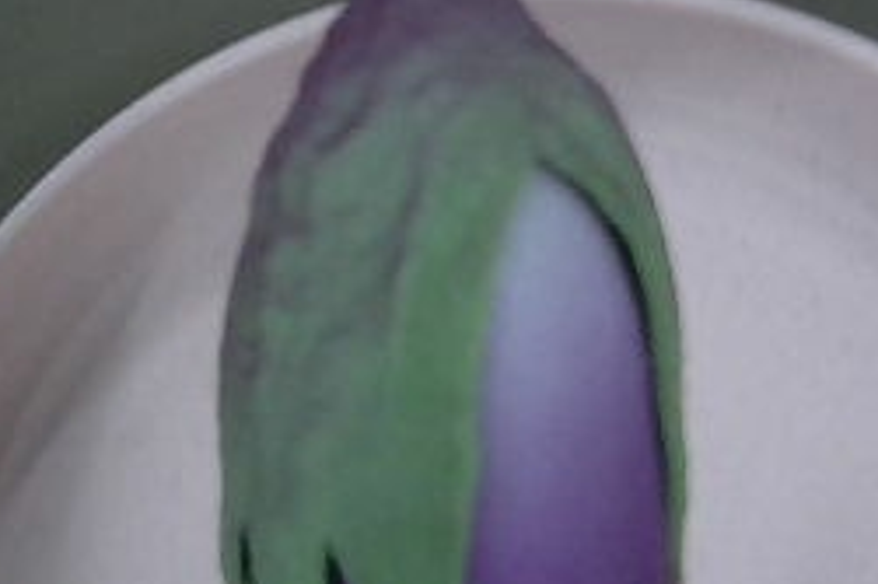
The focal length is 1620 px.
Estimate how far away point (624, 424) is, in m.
0.109
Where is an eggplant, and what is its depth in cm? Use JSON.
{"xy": [445, 368], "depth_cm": 10.3}
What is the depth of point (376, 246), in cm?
10.7
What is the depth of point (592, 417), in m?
0.107
